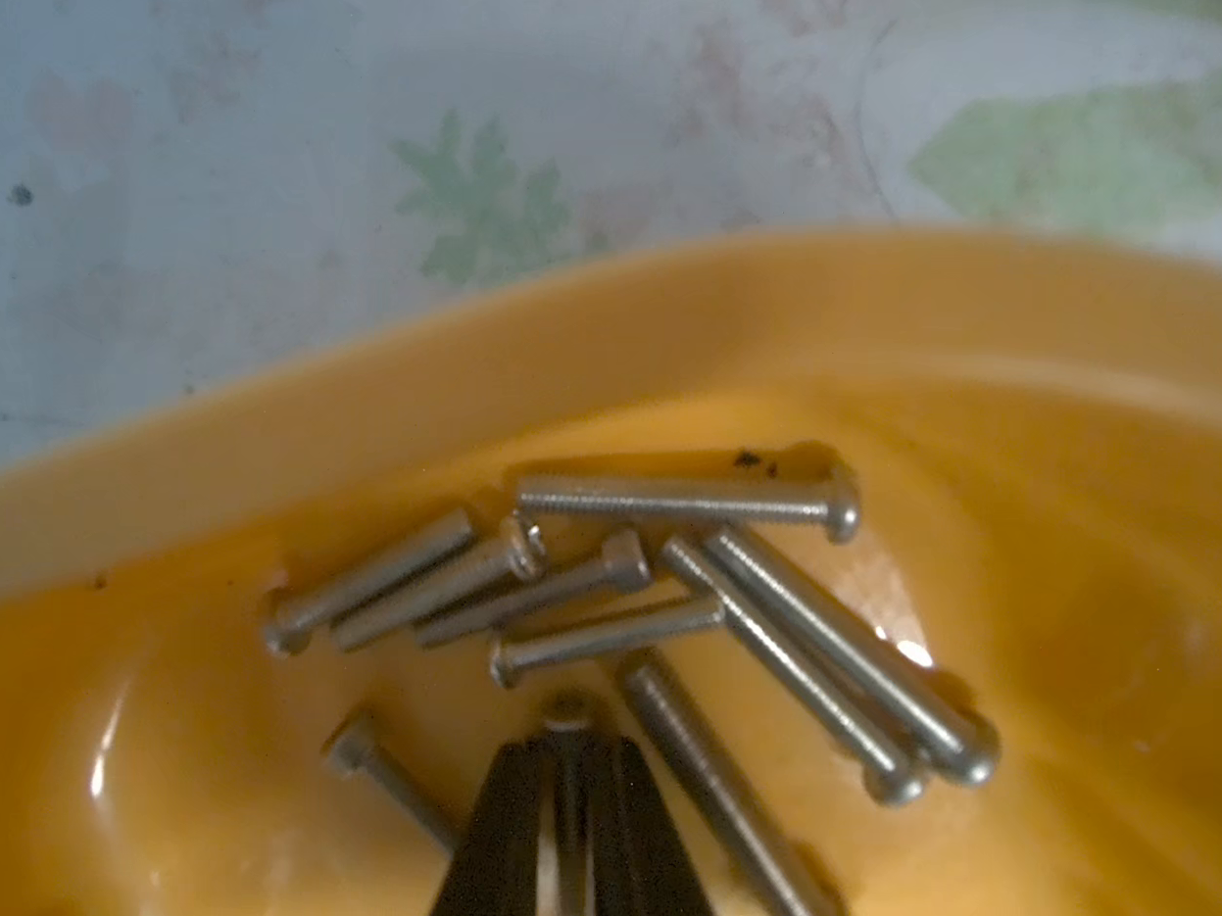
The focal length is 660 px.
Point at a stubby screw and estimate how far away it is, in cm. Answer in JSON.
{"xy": [615, 569], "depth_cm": 8.4}
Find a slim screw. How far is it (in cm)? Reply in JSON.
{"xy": [896, 782], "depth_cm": 8.0}
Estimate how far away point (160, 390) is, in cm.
9.5
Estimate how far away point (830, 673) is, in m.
0.082
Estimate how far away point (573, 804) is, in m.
0.085
